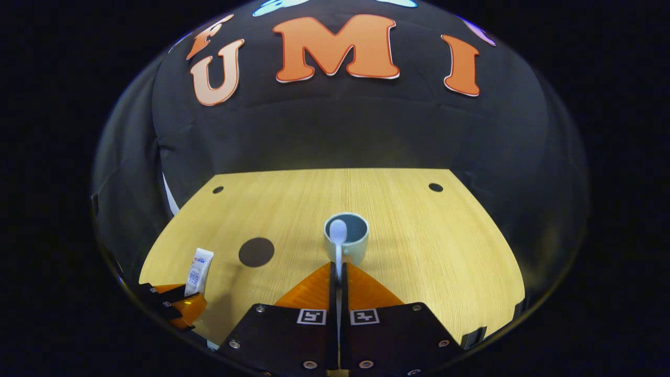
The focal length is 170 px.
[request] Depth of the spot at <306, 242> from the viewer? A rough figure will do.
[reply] about 14 in
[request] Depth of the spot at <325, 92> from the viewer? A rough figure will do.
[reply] about 16 in
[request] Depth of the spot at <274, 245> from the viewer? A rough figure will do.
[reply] about 13 in
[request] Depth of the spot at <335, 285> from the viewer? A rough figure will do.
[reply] about 4 in
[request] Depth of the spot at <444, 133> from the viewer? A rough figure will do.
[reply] about 18 in
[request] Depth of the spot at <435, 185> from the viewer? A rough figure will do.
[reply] about 20 in
